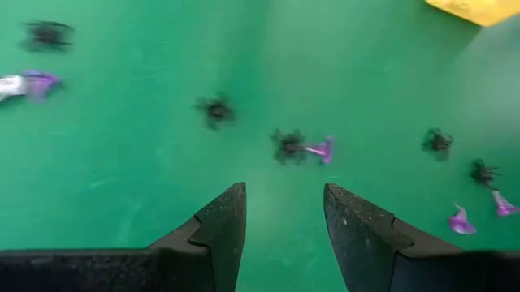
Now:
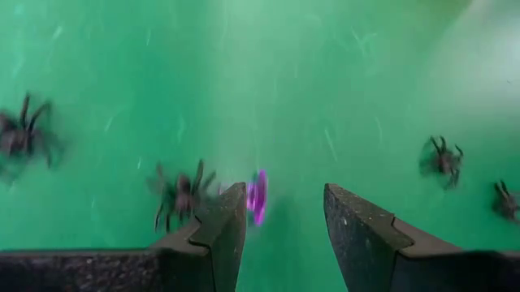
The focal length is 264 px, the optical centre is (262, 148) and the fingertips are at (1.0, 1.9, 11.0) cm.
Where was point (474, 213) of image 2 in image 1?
[458, 179]
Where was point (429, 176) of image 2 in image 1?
[428, 151]
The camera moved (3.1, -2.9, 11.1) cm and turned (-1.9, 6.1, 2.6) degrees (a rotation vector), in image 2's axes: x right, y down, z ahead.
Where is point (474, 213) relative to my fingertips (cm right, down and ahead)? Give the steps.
In image 1: (458, 179)
Lens distortion: small
With the camera's turn undone = (458, 179) rotated by (1.9, -6.1, -2.6) degrees = (418, 161)
Parallax in x = 418 - 474 = -56 px
Pixels from centre = 418 - 262 = 156 px
Depth = (focal length × move right - pixels from centre × move ahead) / parallax = (264 × 3.1 - 156 × 11.1) / (-56) = (818.4 - 1731.6) / (-56) = -913.2 / (-56) = 16.3 cm
Right of the camera ≈ 13.3 cm
Down from the camera ≈ 4.1 cm
From the fingertips = (right, down, depth) - fingertips = (13.3, 4.1, 16.3) - (1.0, 1.9, 11.0) = (12.3, 2.2, 5.3) cm
Between the fingers? no
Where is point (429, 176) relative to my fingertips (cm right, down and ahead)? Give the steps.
In image 1: (428, 151)
Lens distortion: small
With the camera's turn undone = (428, 151) rotated by (1.9, -6.1, -2.6) degrees = (391, 136)
Parallax in y = 136 - 176 = -40 px
Pixels from centre = 136 - 148 = -12 px
Depth = (focal length × move down - pixels from centre × move ahead) / parallax = (264 × (-2.9) - (-12) × 11.1) / (-40) = (-765.6 - (-133.2)) / (-40) = -632.4 / (-40) = 15.8 cm
Right of the camera = (x - centre x) × depth / focal length = (429 - 262) × 15.8 / 264 = 10.0 cm
Down from the camera = (y - centre y) × depth / focal length = (176 - 148) × 15.8 / 264 = 1.7 cm
From the fingertips = (right, down, depth) - fingertips = (10.0, 1.7, 15.8) - (1.0, 1.9, 11.0) = (9.0, -0.2, 4.8) cm
Between the fingers? no
